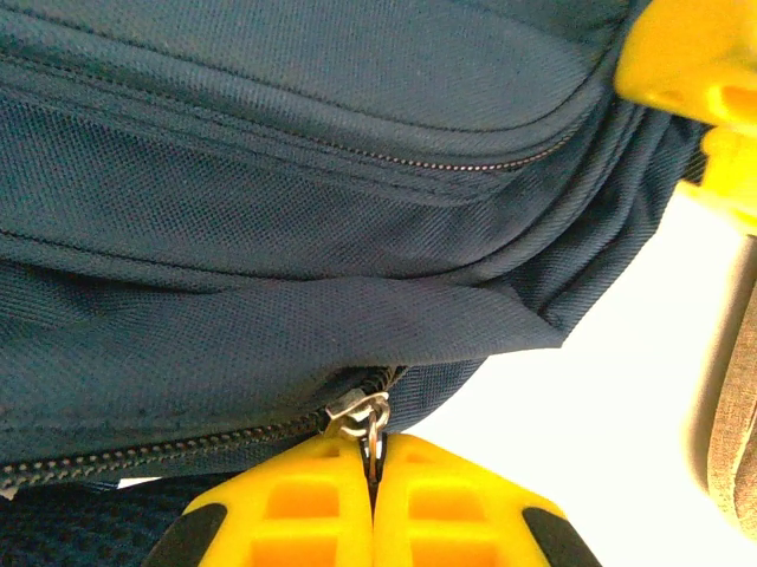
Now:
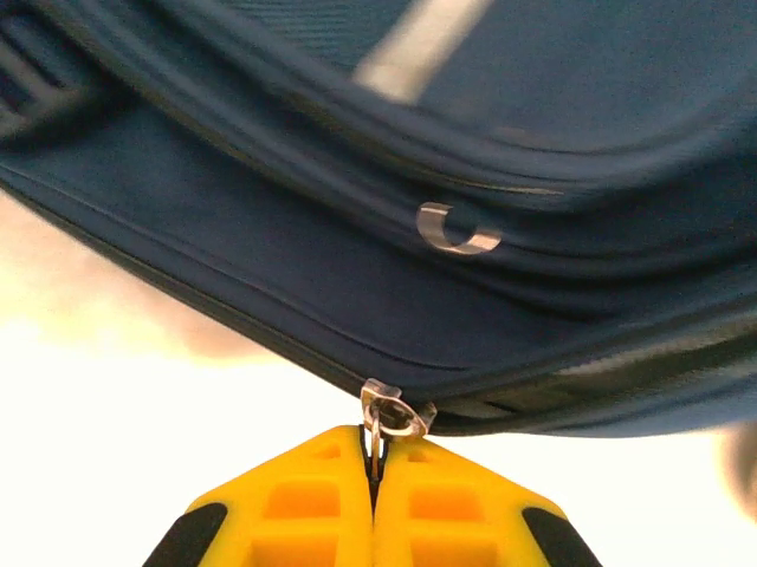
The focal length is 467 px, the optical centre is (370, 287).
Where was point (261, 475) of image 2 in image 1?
on the gripper
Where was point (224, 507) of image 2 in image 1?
on the gripper
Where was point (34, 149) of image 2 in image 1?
out of view
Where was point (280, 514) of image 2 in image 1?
on the gripper
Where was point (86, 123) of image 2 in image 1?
out of view
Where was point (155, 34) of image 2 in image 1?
out of view
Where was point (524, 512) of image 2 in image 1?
on the gripper
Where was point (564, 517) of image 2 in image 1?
on the gripper
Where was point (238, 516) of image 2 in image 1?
on the gripper
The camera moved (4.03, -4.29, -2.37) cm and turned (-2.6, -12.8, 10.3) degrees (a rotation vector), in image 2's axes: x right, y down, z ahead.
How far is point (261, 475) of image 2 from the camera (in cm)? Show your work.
In image 1: it moves with the camera, so can't triangulate
Depth ≈ 7.2 cm
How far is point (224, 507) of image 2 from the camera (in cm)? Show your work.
In image 1: it moves with the camera, so can't triangulate
Depth ≈ 6.3 cm
